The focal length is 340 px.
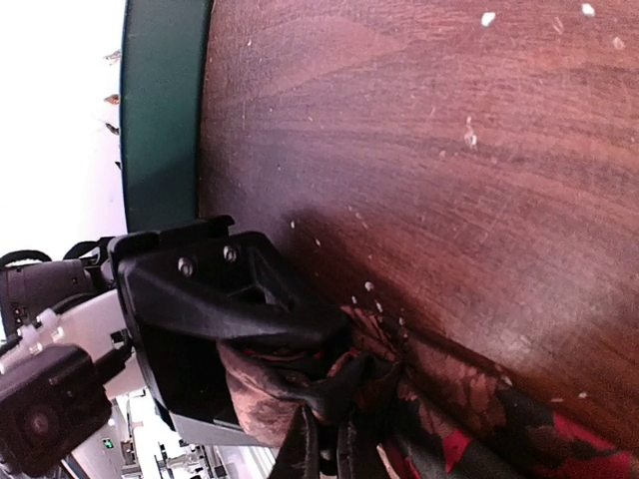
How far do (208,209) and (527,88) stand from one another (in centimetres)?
30.5

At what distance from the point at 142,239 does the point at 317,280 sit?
0.08 metres

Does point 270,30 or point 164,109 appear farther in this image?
point 164,109

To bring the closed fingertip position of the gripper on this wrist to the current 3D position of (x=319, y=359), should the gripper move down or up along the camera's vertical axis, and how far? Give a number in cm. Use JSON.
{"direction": "up", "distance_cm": 1.9}

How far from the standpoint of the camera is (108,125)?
40.2 cm

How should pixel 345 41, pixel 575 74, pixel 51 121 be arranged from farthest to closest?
pixel 51 121 → pixel 345 41 → pixel 575 74

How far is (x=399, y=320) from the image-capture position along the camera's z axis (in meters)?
0.09

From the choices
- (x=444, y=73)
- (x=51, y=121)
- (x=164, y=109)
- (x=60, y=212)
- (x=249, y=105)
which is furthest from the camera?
(x=60, y=212)

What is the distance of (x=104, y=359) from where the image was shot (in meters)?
0.13

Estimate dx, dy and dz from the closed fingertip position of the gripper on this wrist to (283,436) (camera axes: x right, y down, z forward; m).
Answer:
(-0.015, 0.008, 0.001)

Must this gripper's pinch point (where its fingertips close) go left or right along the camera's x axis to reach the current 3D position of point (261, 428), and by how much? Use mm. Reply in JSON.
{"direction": "left", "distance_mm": 22}

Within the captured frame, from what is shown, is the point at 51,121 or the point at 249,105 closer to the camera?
the point at 249,105

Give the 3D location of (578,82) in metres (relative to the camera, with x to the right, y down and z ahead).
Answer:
(0.042, -0.026, 0.041)

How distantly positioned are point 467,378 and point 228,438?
0.306 feet

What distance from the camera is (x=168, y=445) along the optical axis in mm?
2787

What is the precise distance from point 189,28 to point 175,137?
111mm

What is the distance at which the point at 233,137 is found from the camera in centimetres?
21.4

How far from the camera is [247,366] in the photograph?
3.75 inches

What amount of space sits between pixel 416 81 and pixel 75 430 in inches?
6.35

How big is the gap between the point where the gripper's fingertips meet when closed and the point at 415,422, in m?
0.03

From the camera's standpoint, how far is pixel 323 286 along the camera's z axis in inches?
4.96

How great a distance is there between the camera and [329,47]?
0.10 meters

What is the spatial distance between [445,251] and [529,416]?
42 millimetres

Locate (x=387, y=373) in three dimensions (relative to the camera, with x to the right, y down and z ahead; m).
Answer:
(0.018, 0.038, 0.089)

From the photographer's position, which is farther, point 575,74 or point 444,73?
point 444,73

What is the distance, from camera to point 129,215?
322 mm

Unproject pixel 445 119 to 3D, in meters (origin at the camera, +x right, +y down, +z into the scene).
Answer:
(0.027, -0.026, 0.068)
